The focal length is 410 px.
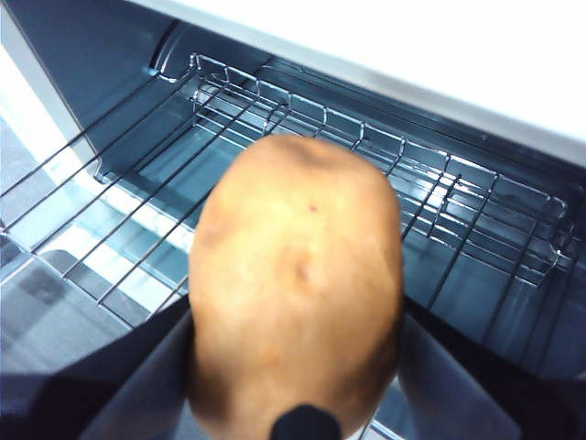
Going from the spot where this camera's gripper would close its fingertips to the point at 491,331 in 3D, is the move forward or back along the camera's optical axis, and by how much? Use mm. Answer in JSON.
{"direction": "forward", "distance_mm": 104}

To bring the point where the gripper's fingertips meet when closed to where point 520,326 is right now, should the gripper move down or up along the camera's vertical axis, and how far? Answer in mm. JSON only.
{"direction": "down", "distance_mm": 37}

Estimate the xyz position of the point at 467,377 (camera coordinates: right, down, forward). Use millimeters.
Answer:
(34, 32, 84)

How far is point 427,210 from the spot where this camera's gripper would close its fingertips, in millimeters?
182

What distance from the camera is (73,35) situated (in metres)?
0.214

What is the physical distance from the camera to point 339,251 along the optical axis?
0.093 m

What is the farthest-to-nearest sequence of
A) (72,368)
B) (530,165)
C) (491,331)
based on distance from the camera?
1. (530,165)
2. (491,331)
3. (72,368)

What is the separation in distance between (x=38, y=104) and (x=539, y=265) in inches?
12.06

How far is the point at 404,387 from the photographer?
11.6cm

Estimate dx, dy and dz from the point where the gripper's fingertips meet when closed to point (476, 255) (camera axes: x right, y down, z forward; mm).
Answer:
(115, -2, 135)

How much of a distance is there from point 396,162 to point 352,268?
222mm

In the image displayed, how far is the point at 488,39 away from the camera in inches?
3.42

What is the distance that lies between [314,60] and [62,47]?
162 millimetres

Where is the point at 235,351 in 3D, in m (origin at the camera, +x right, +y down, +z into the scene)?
(-0.014, 0.029, 0.090)

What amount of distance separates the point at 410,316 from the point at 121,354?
7.1cm

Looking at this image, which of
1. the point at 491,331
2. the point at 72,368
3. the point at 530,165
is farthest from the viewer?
the point at 530,165

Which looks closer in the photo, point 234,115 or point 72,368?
point 72,368

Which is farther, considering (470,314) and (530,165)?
(530,165)

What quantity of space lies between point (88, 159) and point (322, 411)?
23.7cm

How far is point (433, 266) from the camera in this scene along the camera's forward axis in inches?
10.45

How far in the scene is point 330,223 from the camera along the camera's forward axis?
9.4 cm

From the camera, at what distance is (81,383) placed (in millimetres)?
65

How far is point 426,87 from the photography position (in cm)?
10.4

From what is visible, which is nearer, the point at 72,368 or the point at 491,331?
the point at 72,368

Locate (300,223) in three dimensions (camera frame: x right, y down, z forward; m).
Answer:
(0.000, 0.001, 0.093)

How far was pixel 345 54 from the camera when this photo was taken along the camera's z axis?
110mm
